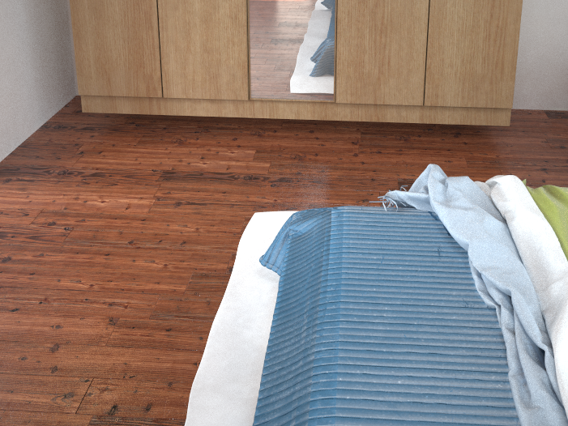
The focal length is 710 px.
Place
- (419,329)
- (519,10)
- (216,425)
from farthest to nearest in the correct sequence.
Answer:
(519,10) > (216,425) > (419,329)

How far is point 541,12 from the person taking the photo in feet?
12.3

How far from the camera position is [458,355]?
1790 mm

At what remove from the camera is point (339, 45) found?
132 inches

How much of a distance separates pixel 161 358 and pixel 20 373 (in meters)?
0.40

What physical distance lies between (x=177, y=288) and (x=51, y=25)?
6.62 ft

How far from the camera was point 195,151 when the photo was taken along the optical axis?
357 centimetres

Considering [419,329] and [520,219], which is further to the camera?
[520,219]

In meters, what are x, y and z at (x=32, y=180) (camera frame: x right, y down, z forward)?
(-1.14, -0.15, 3.31)

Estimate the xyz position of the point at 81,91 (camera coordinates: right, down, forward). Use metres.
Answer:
(-1.04, -0.61, 3.63)

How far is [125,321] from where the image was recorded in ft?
7.96

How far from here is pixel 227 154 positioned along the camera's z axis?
3.53 m

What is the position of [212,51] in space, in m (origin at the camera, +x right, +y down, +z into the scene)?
(-0.36, -0.79, 3.44)

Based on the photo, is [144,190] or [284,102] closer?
[144,190]

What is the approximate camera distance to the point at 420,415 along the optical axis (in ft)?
5.36

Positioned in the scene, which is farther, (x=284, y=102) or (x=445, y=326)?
(x=284, y=102)

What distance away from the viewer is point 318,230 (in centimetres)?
236

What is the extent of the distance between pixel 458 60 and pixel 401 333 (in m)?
1.87

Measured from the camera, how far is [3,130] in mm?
3472

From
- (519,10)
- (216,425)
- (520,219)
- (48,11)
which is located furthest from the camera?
(48,11)

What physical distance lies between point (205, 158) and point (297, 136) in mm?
522

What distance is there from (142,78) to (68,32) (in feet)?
2.74

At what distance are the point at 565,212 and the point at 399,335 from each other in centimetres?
73
